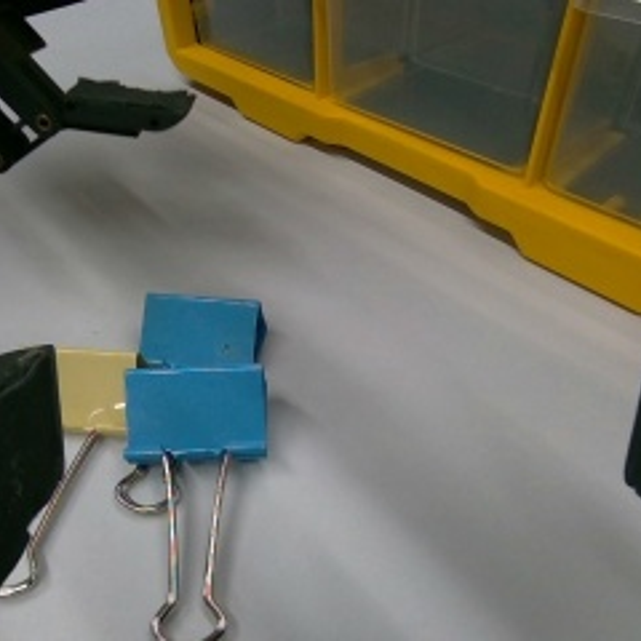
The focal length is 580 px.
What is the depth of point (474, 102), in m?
0.230
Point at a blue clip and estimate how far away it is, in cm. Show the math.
Pixel: (204, 332)
Endpoints: (141, 328), (264, 337)
Span in the image = √((264 − 141)² + (337 − 328)²) = 123 px
True span ≈ 4.3 cm
Distance = focal length × true span ÷ span in the image = 580 × 4.3 ÷ 123 = 20.3 cm
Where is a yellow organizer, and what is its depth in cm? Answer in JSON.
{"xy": [628, 126], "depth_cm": 19.0}
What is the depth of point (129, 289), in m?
0.242
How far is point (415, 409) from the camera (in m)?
0.187
